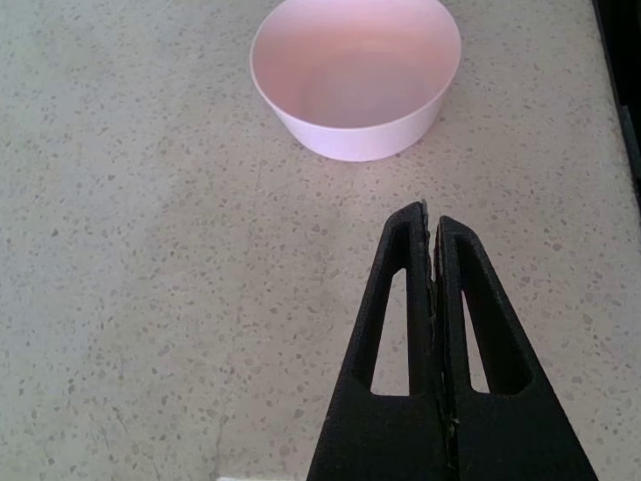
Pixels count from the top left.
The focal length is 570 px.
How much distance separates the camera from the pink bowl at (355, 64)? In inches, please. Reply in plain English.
That's 15.0in.

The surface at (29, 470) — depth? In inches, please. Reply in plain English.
11.6in from the camera.

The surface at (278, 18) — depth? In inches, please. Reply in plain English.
Somewhere near 14.2in.

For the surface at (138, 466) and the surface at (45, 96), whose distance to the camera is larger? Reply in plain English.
The surface at (45, 96).

